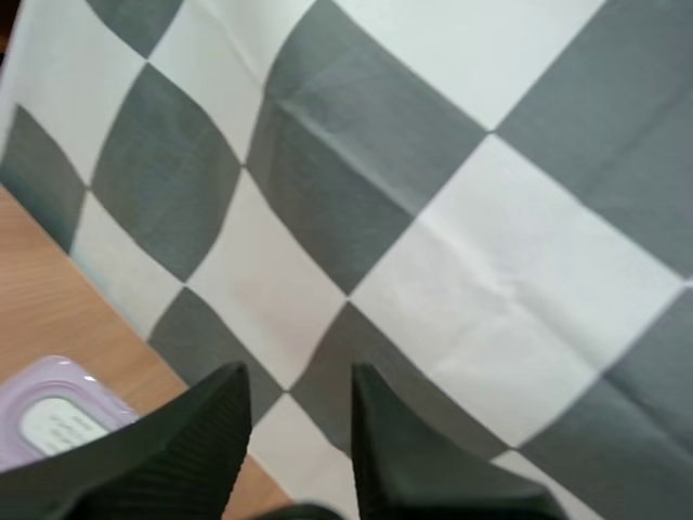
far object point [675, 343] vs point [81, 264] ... Point [81, 264].
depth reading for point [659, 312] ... 26 centimetres.
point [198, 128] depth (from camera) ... 39 centimetres.
